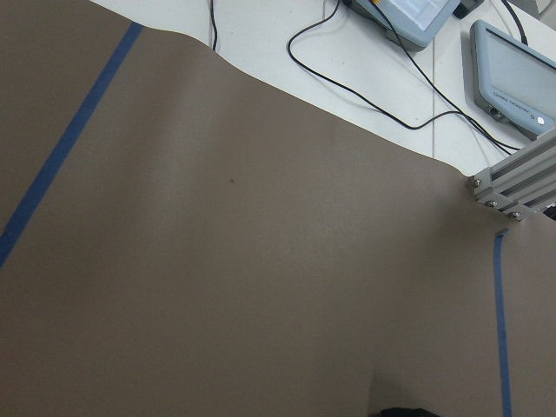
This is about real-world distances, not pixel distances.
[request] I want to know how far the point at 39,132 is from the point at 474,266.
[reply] It's about 38.8 cm.
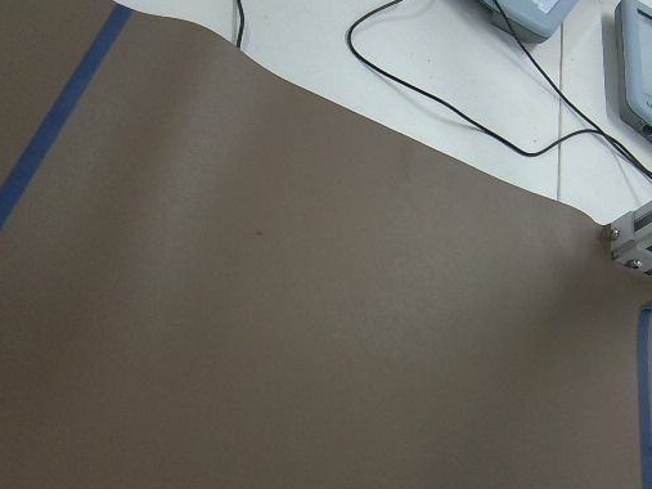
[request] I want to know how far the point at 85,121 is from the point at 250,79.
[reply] It's about 10.6 cm.
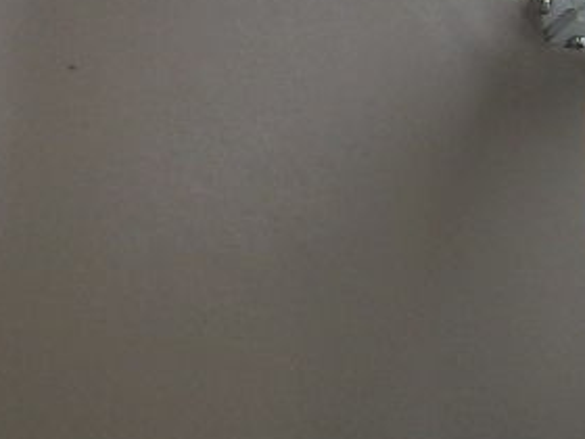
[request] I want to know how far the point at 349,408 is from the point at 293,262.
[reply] It's about 6.4 cm.
